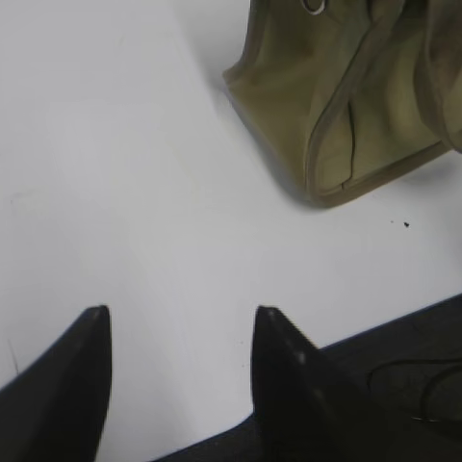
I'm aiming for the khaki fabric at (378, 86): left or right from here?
Right.
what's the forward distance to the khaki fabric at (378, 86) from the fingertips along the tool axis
That'd be 21.9 cm.
